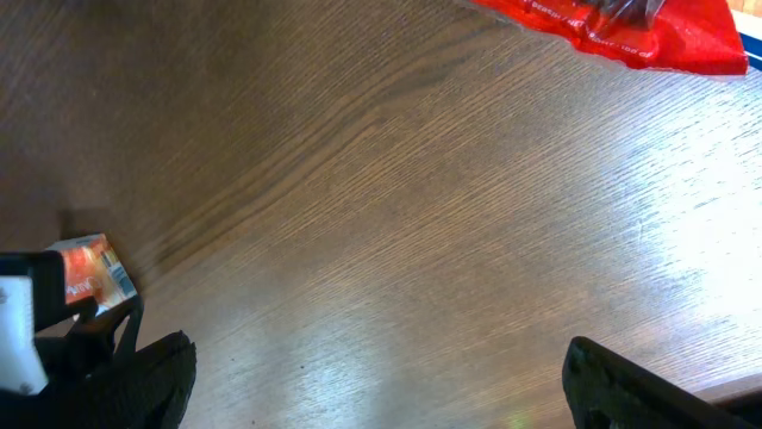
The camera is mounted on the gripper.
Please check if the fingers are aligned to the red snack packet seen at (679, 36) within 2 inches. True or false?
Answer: false
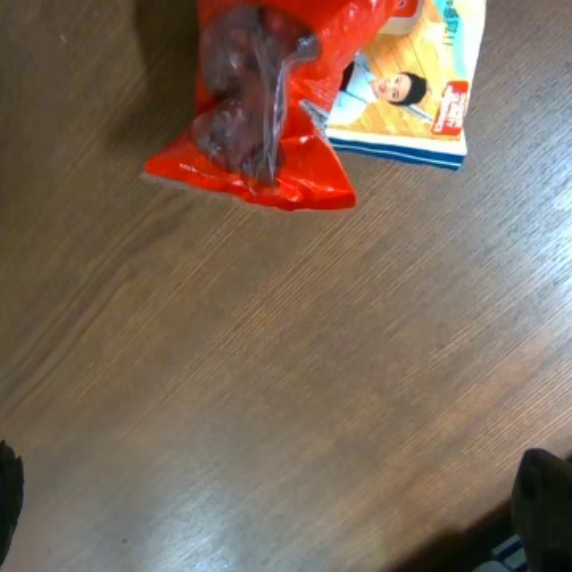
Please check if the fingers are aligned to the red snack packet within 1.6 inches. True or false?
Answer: true
